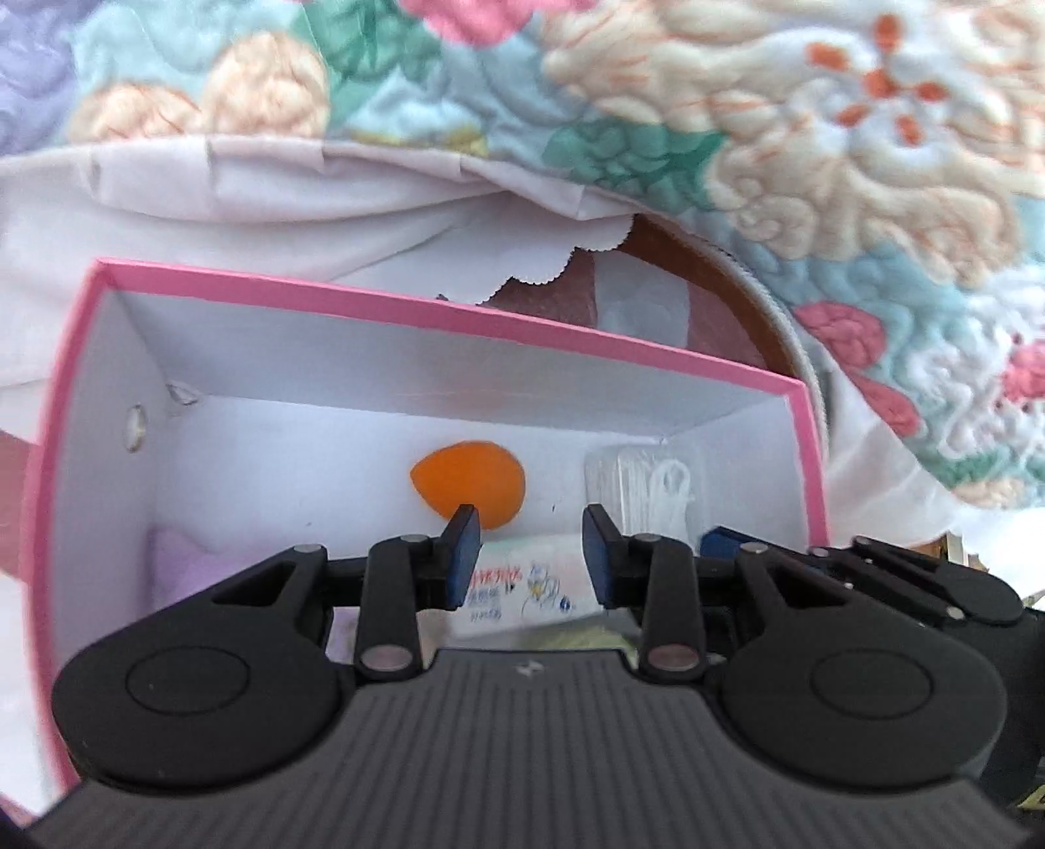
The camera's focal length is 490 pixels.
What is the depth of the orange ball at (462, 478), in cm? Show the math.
Real span ≈ 5.4 cm
Edge pixels: (414, 466), (524, 494)
Span in pixels = √((524 - 414)² + (494 - 466)²) = 114 px
Distance from the camera = focal length × real span / span in pixels = 490 × 5.4 / 114 = 23.2 cm
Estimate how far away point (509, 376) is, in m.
0.191
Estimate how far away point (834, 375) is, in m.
0.203
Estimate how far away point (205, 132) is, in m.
0.129
